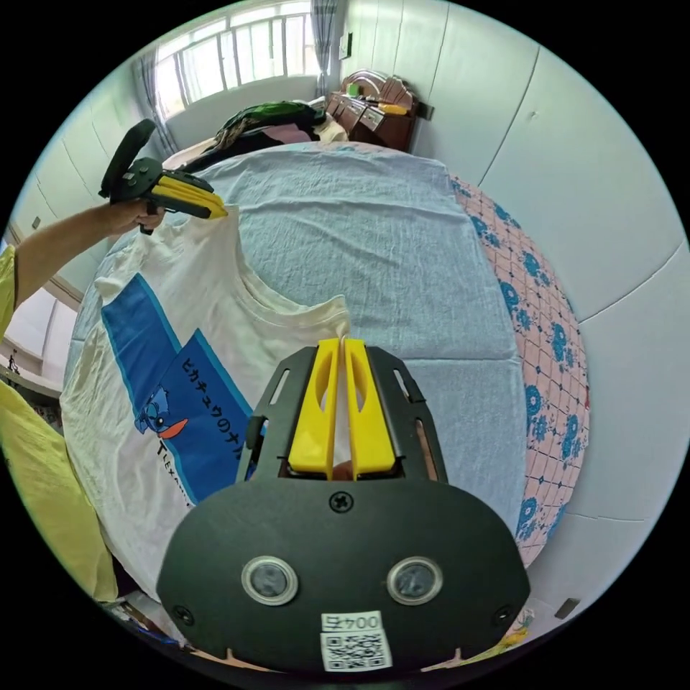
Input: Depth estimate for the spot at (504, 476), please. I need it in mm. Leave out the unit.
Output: 213
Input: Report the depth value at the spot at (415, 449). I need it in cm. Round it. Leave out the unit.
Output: 6
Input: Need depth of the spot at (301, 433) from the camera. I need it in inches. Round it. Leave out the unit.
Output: 3
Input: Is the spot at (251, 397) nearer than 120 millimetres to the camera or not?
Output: no
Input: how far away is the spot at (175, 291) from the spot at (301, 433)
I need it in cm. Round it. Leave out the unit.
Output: 36
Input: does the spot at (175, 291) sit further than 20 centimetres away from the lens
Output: yes
